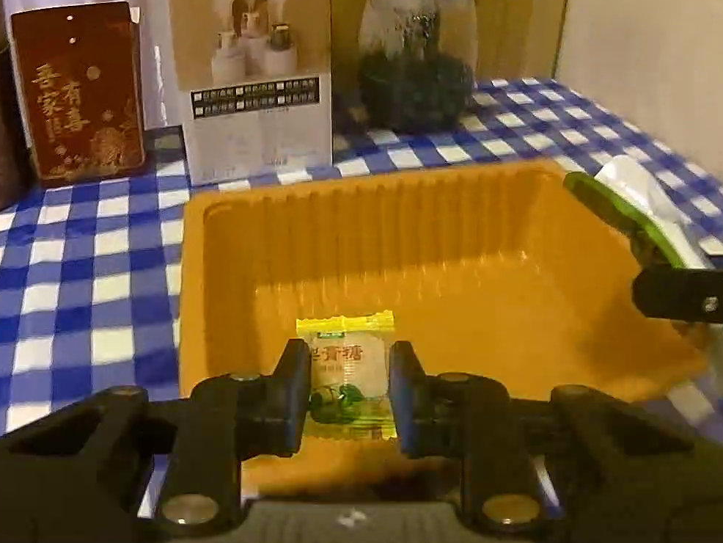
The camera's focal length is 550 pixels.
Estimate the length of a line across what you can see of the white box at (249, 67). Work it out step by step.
Real size ~ 13.0 cm
Edges: (176, 74), (330, 60)
Size in pixels = sqrt((330 - 176)**2 + (74 - 60)**2) = 155 px
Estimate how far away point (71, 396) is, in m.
0.278
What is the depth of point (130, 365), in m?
0.303
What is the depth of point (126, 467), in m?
0.074
